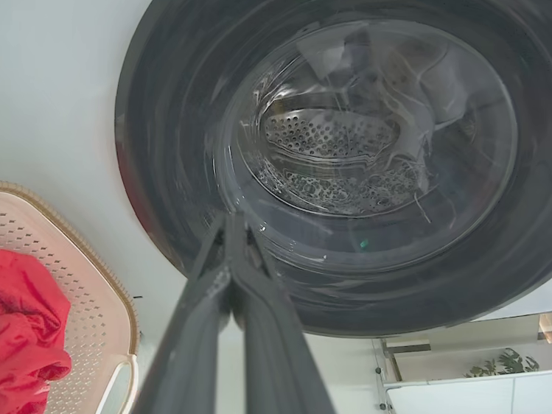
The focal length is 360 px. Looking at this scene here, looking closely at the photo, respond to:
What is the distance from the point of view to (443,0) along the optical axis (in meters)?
0.285

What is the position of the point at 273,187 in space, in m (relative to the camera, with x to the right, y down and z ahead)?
(-0.004, -0.024, 0.458)

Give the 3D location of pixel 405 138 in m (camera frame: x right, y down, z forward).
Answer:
(0.137, -0.074, 0.407)

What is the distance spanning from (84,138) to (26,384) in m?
0.274

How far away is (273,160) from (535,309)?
1.330 feet

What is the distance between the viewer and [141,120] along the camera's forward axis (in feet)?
1.139

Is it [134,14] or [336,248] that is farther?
[336,248]

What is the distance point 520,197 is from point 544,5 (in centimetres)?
17.8

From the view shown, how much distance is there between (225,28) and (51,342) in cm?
39.7

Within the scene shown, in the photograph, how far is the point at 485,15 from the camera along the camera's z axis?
0.287m

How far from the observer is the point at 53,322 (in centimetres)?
39.6

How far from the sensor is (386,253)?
0.483 metres

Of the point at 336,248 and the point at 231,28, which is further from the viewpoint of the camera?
the point at 336,248

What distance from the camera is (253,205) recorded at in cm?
45.6

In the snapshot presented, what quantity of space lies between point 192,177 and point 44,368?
280mm

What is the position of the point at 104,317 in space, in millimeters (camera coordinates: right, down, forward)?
(-236, 154, 470)

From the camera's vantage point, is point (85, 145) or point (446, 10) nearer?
point (446, 10)

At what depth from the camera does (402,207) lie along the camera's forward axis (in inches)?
17.86

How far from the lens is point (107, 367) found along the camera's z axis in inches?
17.85

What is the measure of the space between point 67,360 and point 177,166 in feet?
0.865

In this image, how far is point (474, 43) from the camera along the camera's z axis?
30.4cm
